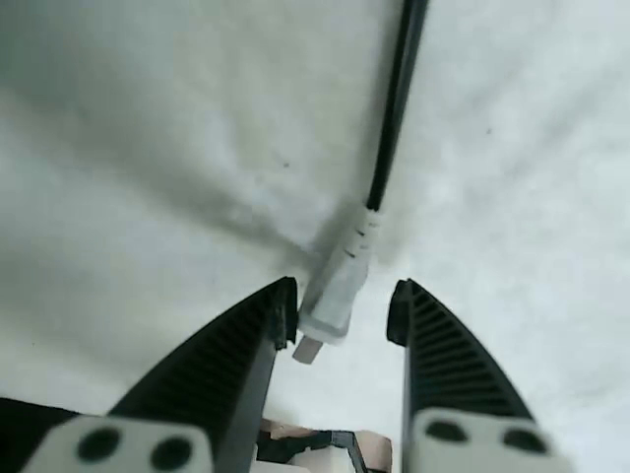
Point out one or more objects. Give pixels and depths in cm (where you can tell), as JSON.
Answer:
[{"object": "black cord", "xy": [394, 108]}, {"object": "worktop", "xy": [149, 147], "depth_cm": 11.5}]

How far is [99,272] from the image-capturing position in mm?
152

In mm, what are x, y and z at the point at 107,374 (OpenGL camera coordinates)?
(-94, -68, -210)

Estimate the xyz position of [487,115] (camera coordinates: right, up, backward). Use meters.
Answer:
(0.039, 0.025, -0.099)

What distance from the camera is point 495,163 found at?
0.11 metres

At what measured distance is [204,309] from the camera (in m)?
0.16

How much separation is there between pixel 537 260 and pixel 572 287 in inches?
0.64

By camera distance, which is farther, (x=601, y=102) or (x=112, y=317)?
(x=112, y=317)

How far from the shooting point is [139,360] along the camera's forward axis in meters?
0.20

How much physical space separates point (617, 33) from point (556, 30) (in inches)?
0.44

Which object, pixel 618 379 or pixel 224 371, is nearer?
pixel 224 371

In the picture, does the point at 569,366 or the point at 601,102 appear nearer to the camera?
the point at 601,102

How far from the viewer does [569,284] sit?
0.13m

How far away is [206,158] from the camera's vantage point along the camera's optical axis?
0.12m

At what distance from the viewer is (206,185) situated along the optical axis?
0.12 metres

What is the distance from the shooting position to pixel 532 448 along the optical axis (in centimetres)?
7.3

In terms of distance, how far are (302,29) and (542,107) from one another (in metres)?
0.05

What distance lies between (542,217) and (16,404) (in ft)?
0.91
